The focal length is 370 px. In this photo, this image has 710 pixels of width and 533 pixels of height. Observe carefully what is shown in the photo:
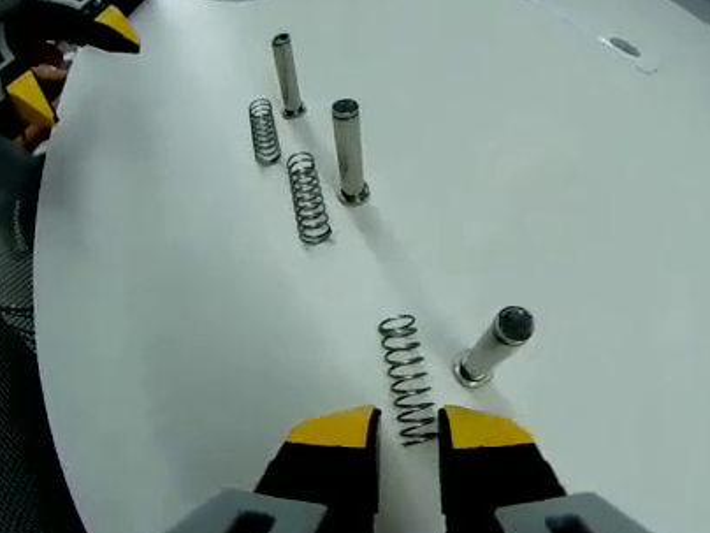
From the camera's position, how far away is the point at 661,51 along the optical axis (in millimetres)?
292

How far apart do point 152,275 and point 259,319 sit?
2.76 inches

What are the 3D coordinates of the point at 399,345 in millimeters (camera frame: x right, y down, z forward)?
(18, 34, 154)

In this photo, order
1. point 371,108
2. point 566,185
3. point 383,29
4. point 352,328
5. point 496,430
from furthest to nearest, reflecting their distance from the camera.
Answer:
point 383,29
point 371,108
point 566,185
point 352,328
point 496,430

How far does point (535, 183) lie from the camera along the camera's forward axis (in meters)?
0.191

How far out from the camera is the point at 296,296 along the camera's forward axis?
0.169 meters

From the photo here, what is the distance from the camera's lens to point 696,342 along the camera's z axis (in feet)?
0.439

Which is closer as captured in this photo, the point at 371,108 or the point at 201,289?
the point at 201,289

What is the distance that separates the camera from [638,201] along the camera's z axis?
0.181m

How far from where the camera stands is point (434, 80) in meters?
0.245

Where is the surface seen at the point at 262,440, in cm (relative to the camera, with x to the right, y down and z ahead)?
(-4.0, 7.1, 13.8)

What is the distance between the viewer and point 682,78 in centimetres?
26.2

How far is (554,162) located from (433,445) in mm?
177

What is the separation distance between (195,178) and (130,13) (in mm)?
508

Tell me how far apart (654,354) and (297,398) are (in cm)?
17.0

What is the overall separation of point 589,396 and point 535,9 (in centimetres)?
42.4

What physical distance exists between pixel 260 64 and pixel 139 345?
9.25 inches

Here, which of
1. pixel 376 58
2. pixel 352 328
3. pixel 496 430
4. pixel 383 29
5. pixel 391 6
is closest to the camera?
pixel 496 430

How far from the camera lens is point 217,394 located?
5.84 inches

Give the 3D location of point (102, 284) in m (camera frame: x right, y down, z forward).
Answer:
(-0.147, 0.014, 0.179)

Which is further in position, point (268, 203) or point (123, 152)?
point (123, 152)

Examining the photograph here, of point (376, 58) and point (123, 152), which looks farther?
point (376, 58)

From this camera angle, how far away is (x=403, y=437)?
0.445ft
